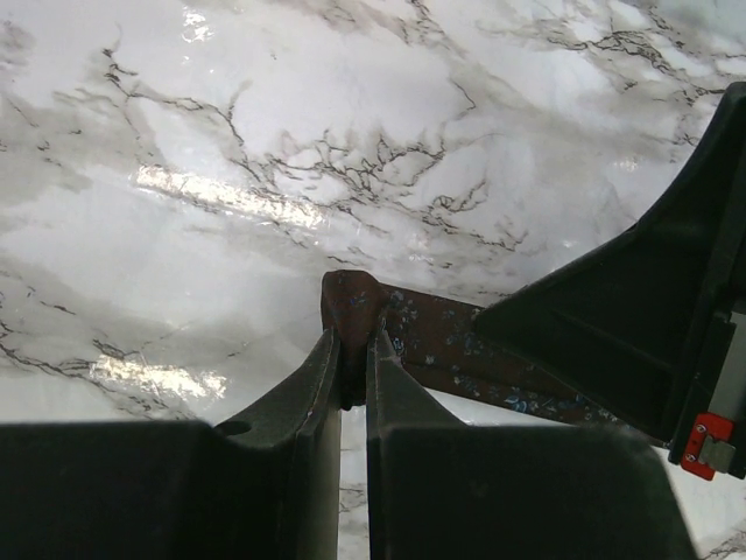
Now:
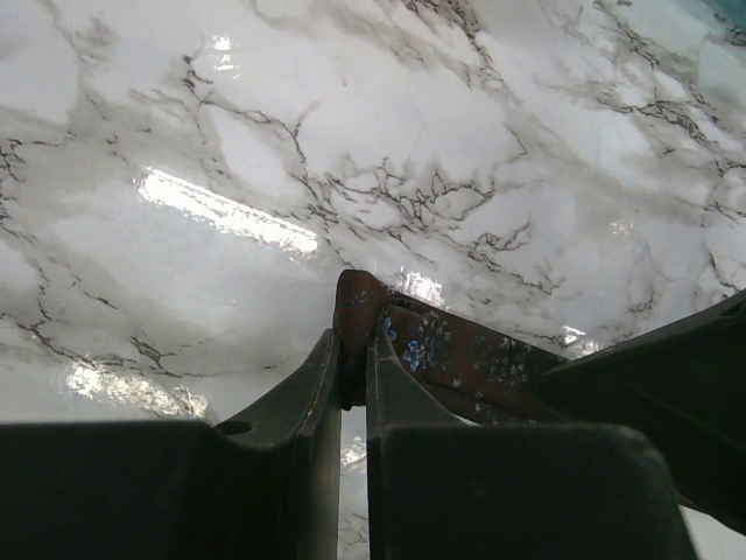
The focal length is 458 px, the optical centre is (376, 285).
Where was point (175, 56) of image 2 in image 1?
[94, 51]
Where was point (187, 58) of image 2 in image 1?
[107, 52]
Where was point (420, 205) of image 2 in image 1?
[367, 175]
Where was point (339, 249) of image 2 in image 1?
[289, 229]
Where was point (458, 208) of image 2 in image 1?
[408, 173]
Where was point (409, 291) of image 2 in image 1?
[364, 263]
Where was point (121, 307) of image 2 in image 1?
[79, 312]
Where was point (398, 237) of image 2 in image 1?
[347, 210]
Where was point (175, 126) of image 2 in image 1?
[105, 124]
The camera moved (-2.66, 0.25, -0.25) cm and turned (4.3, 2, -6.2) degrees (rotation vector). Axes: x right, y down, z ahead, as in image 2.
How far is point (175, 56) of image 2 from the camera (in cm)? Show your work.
Match in image 1: (94, 51)
Lens distortion: small
With the camera's turn undone = (94, 51) rotated by (-4.3, -2, 6.2) degrees = (107, 59)
Disparity in x = 107 - 175 = -68 px
Pixels from centre = 107 - 376 = -269 px
Depth = (focal length * move right - pixels from centre * move ahead) / disparity = (458 * (-2.66) - (-269) * (-0.25)) / (-68) = (-1218.28 - 67.25) / (-68) = -1285.53 / (-68) = 18.9 cm
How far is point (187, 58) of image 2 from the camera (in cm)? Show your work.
Match in image 1: (107, 52)
Lens distortion: small
With the camera's turn undone = (107, 52) rotated by (-4.3, -2, 6.2) degrees = (120, 62)
Disparity in x = 120 - 187 = -67 px
Pixels from centre = 120 - 376 = -256 px
Depth = (focal length * move right - pixels from centre * move ahead) / disparity = (458 * (-2.66) - (-256) * (-0.25)) / (-67) = (-1218.28 - 64) / (-67) = -1282.28 / (-67) = 19.1 cm
